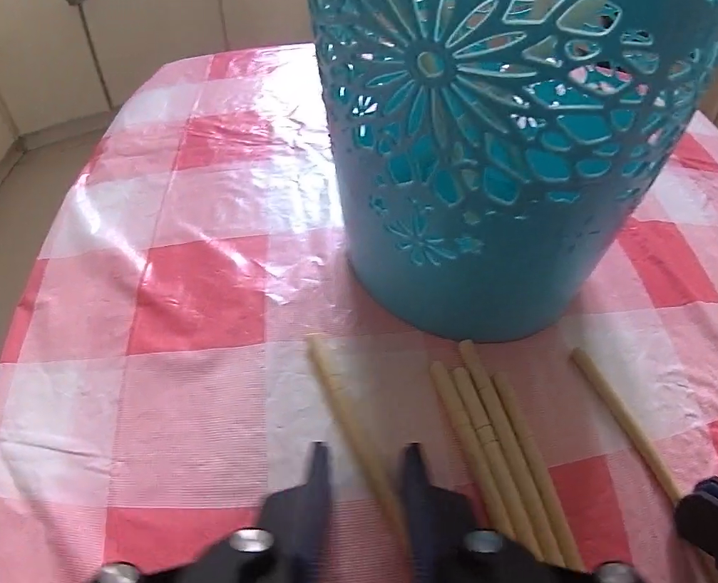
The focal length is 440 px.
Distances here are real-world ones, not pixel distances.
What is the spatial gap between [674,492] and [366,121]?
0.153 m

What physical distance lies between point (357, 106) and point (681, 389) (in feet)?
0.520

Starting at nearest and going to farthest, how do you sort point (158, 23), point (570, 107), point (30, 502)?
1. point (570, 107)
2. point (30, 502)
3. point (158, 23)

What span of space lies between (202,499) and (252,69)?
293 millimetres

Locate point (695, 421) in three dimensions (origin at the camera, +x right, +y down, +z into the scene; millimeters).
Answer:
(133, 46, 130)

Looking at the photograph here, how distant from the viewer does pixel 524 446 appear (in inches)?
5.03

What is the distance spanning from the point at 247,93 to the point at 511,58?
242mm

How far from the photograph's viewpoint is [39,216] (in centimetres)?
88.2

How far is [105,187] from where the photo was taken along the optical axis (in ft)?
0.686

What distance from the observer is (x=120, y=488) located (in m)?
0.115

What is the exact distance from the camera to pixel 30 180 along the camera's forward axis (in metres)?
0.984

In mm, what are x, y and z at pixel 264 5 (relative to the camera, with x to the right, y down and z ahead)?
(-221, -696, 878)

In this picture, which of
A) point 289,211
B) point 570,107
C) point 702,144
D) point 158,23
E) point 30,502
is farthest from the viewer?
point 158,23

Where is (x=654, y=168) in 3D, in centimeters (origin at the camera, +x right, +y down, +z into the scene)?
(7.7, -3.5, 9.3)

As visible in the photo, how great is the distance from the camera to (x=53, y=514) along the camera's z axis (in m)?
0.106

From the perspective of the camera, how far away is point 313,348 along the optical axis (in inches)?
5.93

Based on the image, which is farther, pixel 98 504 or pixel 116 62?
pixel 116 62

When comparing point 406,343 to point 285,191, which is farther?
point 285,191

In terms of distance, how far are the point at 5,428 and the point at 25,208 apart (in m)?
1.118

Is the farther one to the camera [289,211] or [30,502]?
[289,211]

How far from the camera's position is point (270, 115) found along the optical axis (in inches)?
9.81

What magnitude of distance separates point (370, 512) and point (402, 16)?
0.125 m

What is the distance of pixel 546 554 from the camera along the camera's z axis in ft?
0.340
